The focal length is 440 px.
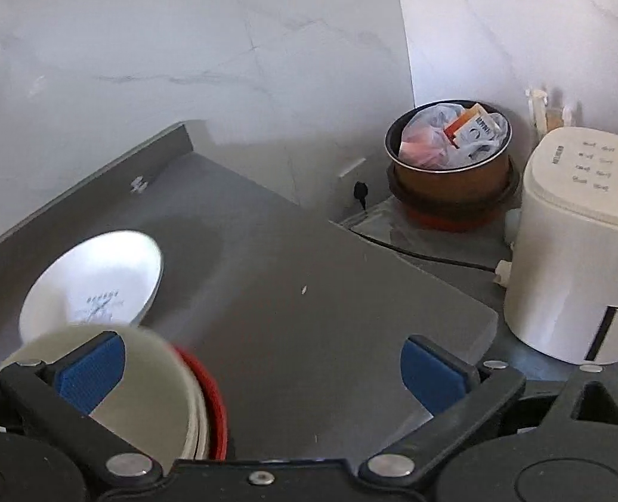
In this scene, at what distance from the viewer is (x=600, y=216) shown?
37.7cm

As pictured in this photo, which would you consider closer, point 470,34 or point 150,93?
point 150,93

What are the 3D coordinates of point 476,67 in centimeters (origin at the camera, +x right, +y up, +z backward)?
(34.0, 35.6, -78.6)

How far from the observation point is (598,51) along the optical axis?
0.57 meters

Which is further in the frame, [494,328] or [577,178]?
[577,178]

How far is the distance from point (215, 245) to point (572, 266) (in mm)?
388

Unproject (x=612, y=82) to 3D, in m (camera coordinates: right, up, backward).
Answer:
(0.523, 0.272, -0.584)

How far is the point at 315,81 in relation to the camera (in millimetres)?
754

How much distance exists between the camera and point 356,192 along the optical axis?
93.3cm

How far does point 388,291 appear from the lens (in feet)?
1.21

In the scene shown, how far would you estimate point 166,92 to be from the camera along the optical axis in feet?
1.90

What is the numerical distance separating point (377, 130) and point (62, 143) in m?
0.64

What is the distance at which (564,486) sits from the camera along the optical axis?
49mm

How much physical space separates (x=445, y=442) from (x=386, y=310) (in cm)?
29.2

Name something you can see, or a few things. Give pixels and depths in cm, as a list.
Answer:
- red-rimmed bowl [210, 403]: 23.2 cm
- brown pot [452, 176]: 66.9 cm
- white appliance [589, 248]: 39.8 cm

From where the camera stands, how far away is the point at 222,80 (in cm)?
63.2

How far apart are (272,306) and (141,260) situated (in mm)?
154

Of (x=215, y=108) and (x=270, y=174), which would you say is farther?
(x=270, y=174)
